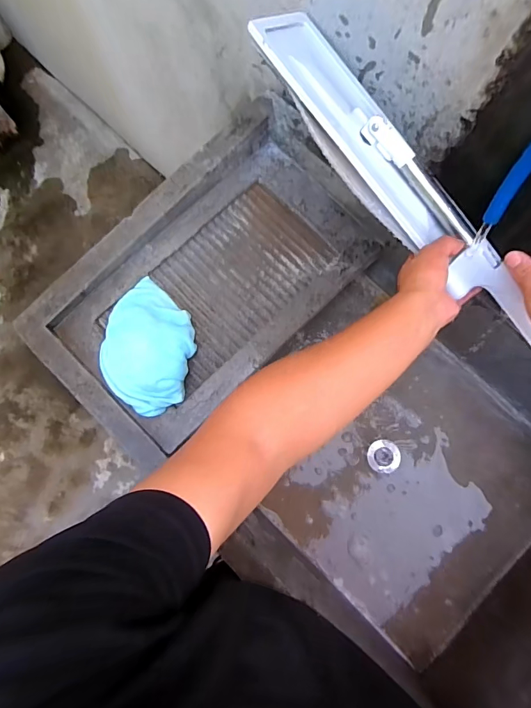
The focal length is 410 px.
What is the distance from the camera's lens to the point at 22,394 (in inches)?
54.93

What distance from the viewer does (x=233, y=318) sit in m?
0.627

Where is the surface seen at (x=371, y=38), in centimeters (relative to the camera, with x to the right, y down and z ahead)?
(11.9, -35.4, 46.4)

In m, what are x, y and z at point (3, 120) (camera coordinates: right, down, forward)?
(-0.893, -0.795, 1.408)

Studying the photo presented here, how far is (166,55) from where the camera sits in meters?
0.837

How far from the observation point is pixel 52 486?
137.9cm

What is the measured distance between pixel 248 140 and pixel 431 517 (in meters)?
0.692

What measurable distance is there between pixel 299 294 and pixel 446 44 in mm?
337

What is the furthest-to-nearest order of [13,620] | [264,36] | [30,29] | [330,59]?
1. [30,29]
2. [330,59]
3. [264,36]
4. [13,620]

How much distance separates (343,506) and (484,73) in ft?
2.058

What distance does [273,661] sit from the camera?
25.5 cm

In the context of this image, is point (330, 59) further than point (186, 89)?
No

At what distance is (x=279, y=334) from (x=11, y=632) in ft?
1.596

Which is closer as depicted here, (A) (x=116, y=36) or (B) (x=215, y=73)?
(B) (x=215, y=73)

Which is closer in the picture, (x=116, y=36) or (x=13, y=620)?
(x=13, y=620)

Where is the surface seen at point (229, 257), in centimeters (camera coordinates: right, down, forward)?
(-5.5, -15.0, 64.6)

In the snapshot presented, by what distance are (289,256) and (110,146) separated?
3.909ft

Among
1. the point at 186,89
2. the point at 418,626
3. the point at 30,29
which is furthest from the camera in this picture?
the point at 30,29

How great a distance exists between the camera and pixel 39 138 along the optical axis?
1520mm

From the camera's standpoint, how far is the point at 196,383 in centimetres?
60.1

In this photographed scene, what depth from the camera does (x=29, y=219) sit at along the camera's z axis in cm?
144.8

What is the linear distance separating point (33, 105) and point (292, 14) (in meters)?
1.471

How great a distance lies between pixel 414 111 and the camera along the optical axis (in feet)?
1.614
